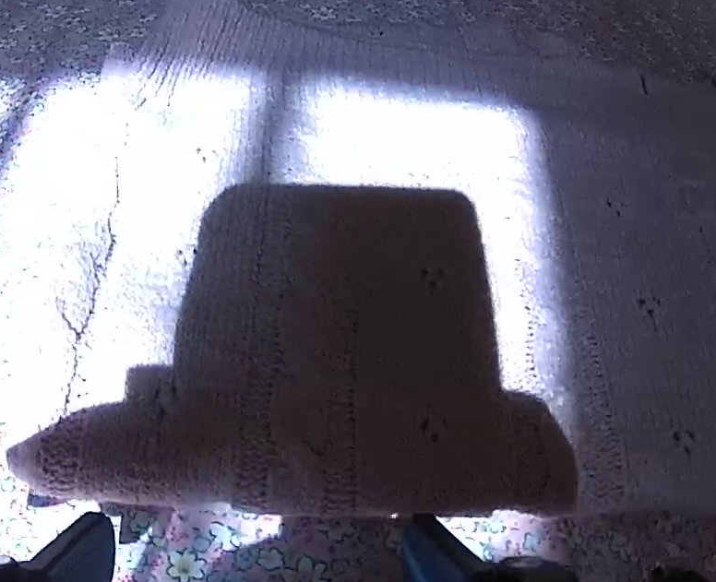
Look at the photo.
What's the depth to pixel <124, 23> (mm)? 329 mm
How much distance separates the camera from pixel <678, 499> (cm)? 19.6 cm
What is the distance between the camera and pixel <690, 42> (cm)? 40.3 cm
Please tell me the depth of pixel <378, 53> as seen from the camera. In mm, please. 325 mm
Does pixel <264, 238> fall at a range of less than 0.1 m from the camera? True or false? False
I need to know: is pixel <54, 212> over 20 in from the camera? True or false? False
